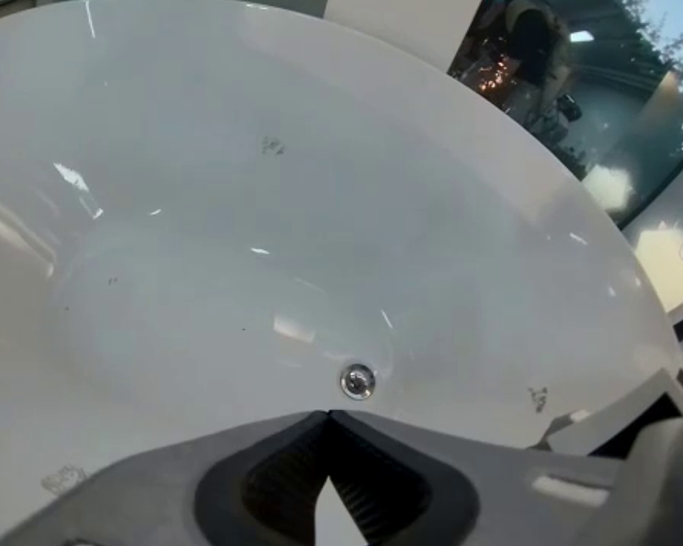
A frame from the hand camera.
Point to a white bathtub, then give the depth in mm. (178, 207), 382 millimetres
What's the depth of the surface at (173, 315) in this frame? 377 millimetres
